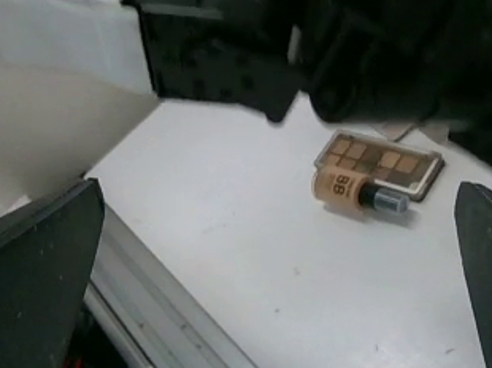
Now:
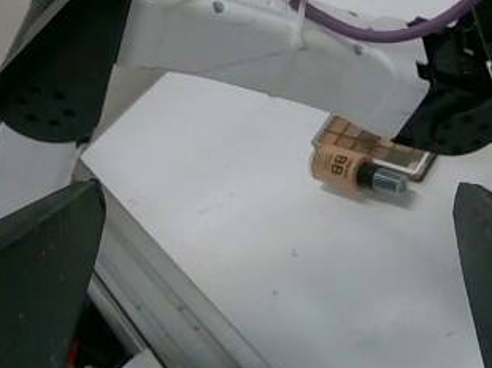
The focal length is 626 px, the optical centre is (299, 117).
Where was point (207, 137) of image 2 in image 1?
[210, 157]
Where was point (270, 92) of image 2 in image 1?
moved
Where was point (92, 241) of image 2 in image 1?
on the gripper
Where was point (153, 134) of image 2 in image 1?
[156, 154]
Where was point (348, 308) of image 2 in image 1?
[350, 326]
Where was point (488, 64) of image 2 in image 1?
moved
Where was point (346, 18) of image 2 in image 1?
moved
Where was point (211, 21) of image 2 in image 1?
moved
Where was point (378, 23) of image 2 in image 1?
moved
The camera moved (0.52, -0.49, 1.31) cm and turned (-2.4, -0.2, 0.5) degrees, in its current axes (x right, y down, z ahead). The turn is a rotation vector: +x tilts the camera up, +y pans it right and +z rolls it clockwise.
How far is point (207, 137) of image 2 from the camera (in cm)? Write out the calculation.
Same point in image 1: (210, 157)
Lens distortion: small
Without the rotation = (210, 157) rotated by (2.4, 0.2, -0.5) degrees = (213, 131)
Shift in x = 213 - 207 = 6 px, too small to triangulate
Estimated depth ≈ 73.6 cm
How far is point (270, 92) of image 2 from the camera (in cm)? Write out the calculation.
Same point in image 1: it moved, so can't triangulate
Estimated depth ≈ 36.5 cm
